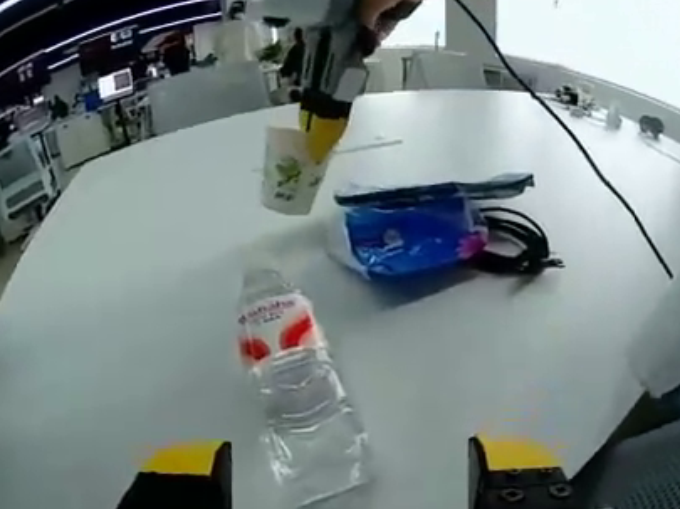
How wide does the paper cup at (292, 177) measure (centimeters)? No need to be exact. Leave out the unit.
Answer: 6
